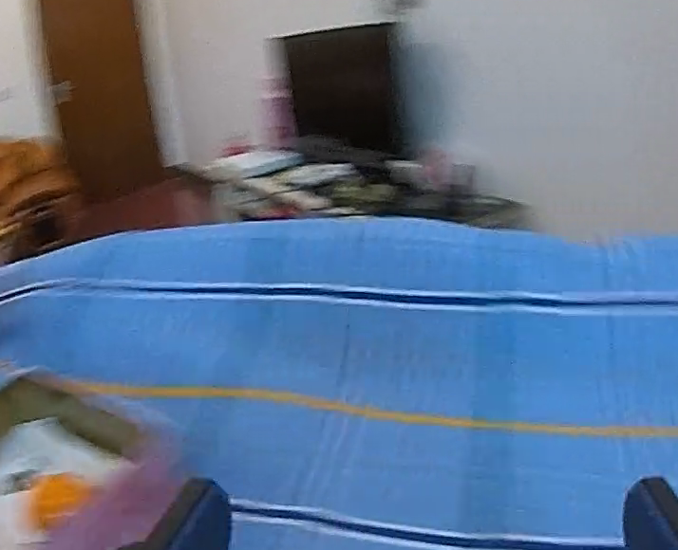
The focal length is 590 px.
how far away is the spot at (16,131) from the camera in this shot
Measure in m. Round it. 3.8 m
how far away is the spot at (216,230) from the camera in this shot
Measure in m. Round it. 0.4 m
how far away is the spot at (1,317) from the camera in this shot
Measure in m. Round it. 0.5 m
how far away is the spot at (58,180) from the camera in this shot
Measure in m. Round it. 3.3 m
